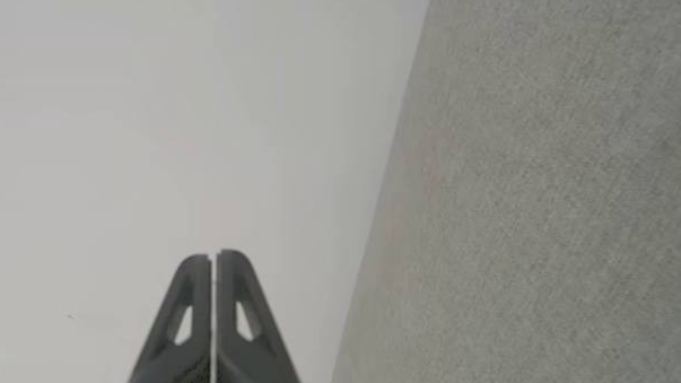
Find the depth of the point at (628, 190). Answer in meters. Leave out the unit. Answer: 0.201
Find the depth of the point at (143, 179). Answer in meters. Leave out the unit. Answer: 0.615
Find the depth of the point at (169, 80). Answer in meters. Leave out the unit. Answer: 0.567
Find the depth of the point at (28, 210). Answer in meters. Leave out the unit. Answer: 0.599
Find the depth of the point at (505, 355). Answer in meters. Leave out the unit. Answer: 0.266
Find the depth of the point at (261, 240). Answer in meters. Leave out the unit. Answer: 0.701
